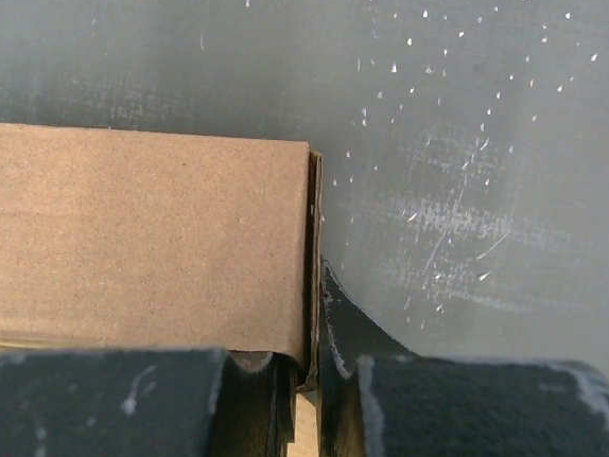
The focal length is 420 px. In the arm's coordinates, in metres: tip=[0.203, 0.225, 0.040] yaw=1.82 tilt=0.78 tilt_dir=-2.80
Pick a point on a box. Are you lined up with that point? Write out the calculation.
Box: pixel (124, 239)
Where the gripper would land if lowered straight down: (315, 251)
Error right in the picture ≈ -0.032 m
Error up in the picture ≈ 0.020 m
Picture right, in the arm's axes = (cos(yaw), sin(yaw)) = (cos(1.82), sin(1.82)) = (-0.247, 0.969)
Picture up, in the arm's axes = (-sin(yaw), cos(yaw)) = (-0.969, -0.247)
Move = error right * picture right + error up * picture up = -0.032 * (-0.247, 0.969) + 0.020 * (-0.969, -0.247) = (-0.011, -0.036) m
Goal = tip + move = (0.203, 0.225) + (-0.011, -0.036) = (0.192, 0.189) m
Length of the move = sqrt((-0.011)^2 + (-0.036)^2) = 0.038 m
Lined up (within 0.02 m)? 0.038 >= 0.02, so no
